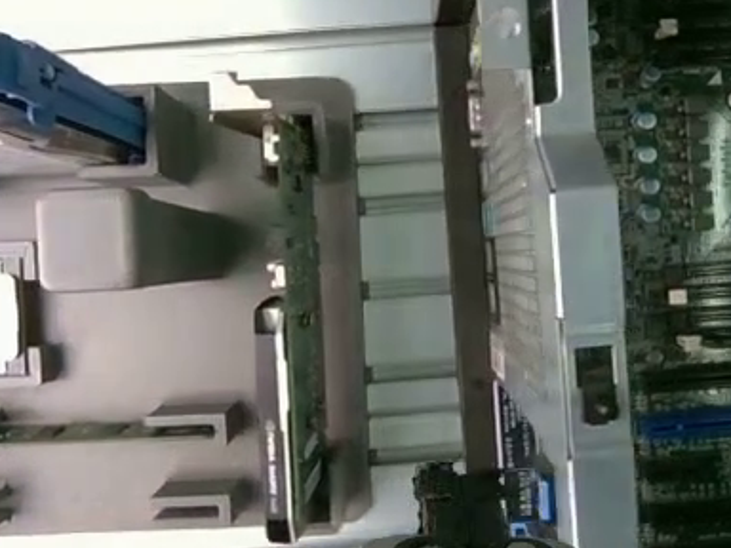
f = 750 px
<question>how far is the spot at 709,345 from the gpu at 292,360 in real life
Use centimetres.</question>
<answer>18.4</answer>
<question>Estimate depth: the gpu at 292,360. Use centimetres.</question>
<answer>27.5</answer>
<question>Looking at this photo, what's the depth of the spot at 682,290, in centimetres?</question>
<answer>31.0</answer>
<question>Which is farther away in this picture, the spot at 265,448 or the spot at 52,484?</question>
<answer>spot at 52,484</answer>
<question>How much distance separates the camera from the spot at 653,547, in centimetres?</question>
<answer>33.0</answer>
